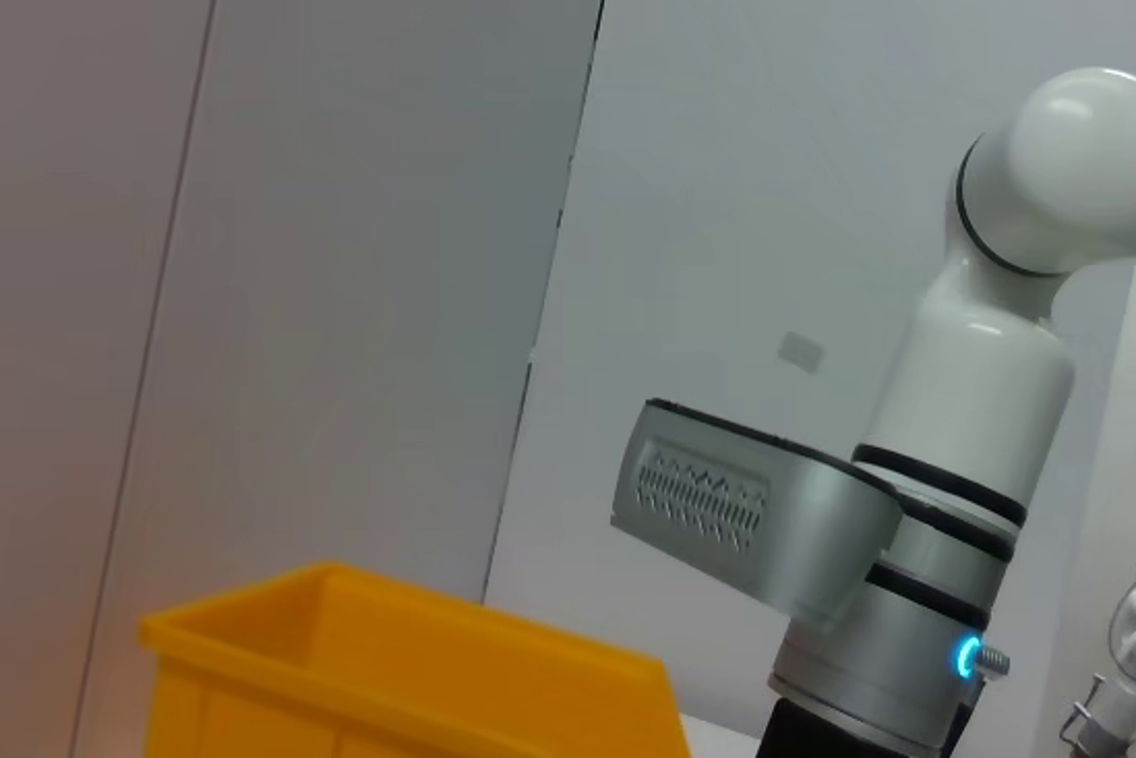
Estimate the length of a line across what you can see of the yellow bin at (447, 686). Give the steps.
Actual size ≈ 21.9 cm
Edge pixels: (158, 679), (667, 679)
Size in pixels = 667 - 158 = 509 px
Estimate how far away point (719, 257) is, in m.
0.91
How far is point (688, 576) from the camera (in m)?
0.91
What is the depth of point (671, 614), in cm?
91.6
